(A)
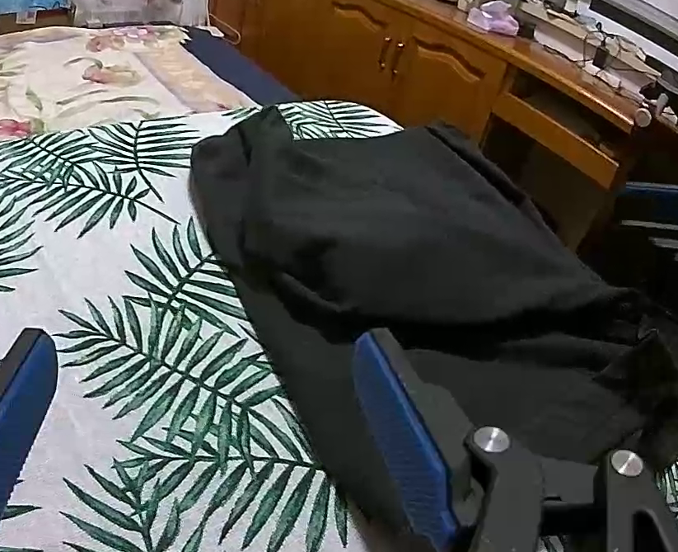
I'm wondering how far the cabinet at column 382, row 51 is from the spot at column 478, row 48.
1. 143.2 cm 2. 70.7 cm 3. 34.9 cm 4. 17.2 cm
3
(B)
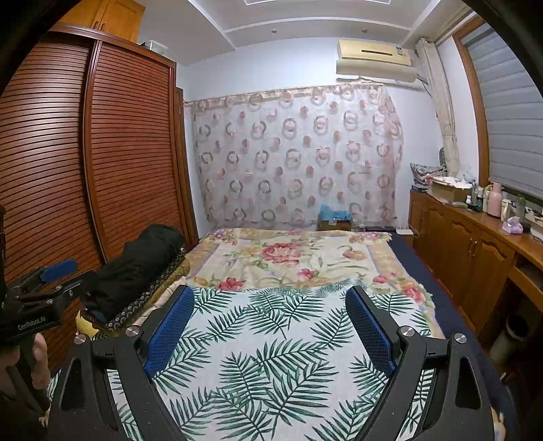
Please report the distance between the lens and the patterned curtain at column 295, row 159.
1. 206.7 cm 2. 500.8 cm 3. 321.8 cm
1
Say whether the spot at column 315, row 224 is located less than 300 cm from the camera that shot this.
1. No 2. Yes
2
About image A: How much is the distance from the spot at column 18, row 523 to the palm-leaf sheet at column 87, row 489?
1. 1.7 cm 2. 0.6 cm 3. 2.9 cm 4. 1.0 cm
3
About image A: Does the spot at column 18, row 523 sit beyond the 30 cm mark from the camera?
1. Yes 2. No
2
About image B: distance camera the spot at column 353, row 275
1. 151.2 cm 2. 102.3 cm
2
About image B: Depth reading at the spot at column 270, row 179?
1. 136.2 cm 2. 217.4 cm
2
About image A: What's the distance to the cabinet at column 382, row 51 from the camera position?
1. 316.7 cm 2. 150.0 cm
2
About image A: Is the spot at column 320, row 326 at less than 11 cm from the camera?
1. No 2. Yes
1
